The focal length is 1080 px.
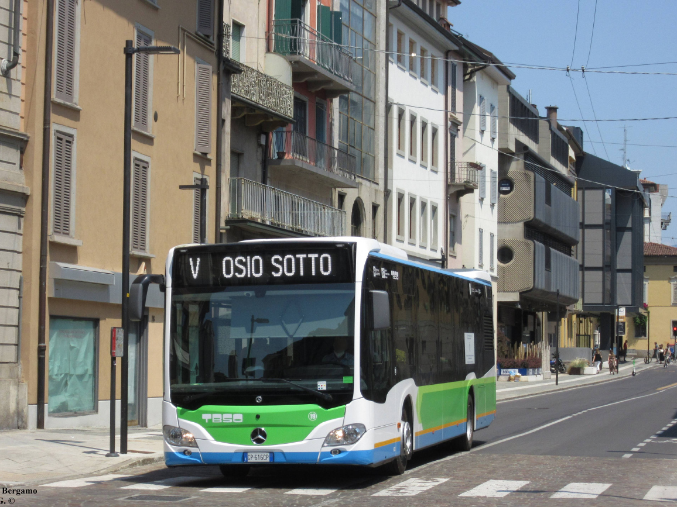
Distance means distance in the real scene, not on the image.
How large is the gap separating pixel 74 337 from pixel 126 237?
5.77 metres

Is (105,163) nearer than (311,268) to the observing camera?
No

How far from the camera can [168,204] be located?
87.6 ft

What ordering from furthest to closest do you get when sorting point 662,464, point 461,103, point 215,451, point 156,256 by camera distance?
point 461,103 > point 156,256 > point 662,464 > point 215,451

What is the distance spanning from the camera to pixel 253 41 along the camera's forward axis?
1274 inches

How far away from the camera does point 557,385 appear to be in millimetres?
53143

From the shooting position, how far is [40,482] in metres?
13.9

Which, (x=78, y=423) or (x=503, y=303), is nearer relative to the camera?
(x=78, y=423)

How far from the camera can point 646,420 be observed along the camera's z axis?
2847 cm

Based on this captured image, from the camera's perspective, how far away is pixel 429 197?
49.9m

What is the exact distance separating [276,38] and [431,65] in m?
18.5

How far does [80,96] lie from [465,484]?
41.8 ft

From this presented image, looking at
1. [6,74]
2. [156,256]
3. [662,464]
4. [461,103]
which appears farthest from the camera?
[461,103]

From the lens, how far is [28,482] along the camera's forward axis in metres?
13.7

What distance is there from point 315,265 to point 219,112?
16563 mm

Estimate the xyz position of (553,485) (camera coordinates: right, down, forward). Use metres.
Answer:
(2.73, 2.95, 13.74)

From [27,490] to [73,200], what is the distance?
10.0 metres

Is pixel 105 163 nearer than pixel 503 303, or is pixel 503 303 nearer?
pixel 105 163

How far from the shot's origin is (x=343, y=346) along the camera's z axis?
13172 mm

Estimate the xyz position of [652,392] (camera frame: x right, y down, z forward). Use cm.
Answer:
(1384, 614, 4765)

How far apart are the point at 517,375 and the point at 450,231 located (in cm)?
955

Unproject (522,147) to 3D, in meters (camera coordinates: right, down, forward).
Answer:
(11.07, -6.39, 65.21)

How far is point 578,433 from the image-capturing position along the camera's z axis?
2343 centimetres
